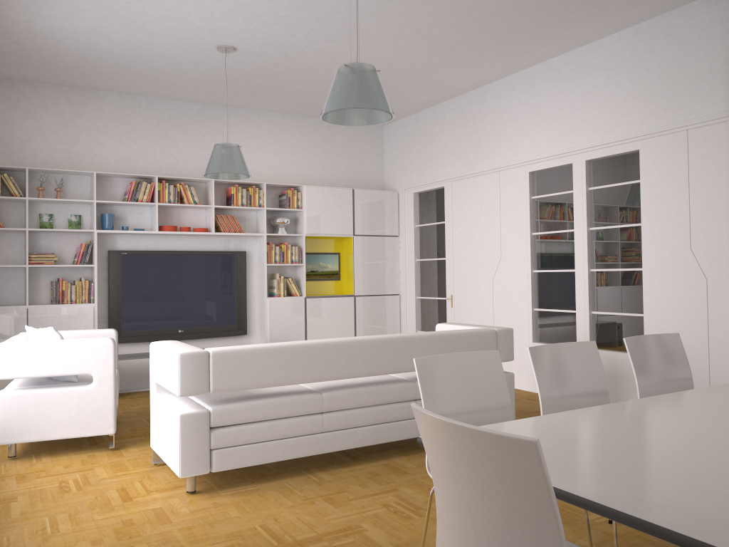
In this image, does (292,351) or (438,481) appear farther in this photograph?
(292,351)

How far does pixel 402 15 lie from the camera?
5.40 meters

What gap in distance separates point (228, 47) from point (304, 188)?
257 centimetres

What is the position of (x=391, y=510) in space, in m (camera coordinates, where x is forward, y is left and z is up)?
(3.44, -0.15, -1.36)

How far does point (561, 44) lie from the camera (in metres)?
6.15

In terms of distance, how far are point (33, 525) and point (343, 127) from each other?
6775mm

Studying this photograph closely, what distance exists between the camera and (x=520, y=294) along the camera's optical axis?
6946mm

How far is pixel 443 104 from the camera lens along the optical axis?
812 centimetres

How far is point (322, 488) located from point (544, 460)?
2.71 meters

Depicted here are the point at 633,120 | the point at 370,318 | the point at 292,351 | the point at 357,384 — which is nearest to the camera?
the point at 292,351

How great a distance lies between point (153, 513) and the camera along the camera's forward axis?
3443 millimetres

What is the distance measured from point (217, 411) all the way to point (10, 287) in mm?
4290

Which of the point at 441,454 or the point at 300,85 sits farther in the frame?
the point at 300,85

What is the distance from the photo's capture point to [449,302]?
8.01m

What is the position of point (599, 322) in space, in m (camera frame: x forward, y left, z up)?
(6.09, -2.26, -0.60)

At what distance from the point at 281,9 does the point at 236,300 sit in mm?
3899

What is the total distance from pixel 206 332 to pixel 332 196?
2.41m

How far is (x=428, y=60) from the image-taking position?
654 centimetres

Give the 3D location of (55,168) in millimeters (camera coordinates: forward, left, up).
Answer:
(7161, 3501, 1041)

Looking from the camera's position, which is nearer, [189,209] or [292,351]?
[292,351]

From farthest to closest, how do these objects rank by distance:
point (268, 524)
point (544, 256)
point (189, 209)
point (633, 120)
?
point (189, 209) → point (544, 256) → point (633, 120) → point (268, 524)

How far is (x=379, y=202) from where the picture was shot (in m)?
8.87

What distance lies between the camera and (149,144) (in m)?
7.69
